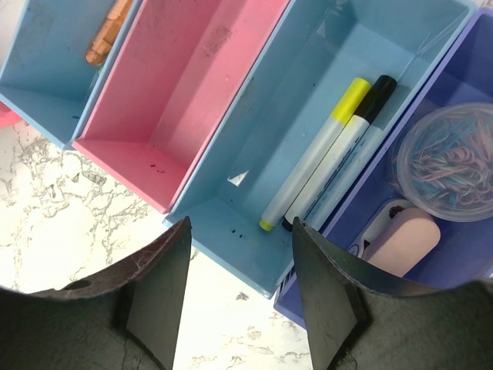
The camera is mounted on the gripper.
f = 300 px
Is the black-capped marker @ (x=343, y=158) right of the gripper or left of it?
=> Right.
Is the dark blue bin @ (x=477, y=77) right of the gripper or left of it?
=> Right.
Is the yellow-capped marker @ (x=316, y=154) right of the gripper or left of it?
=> Right.
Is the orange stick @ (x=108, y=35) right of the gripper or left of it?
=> Left.
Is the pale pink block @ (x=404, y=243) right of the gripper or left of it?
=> Right.
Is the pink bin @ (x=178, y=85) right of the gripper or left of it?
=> Left.
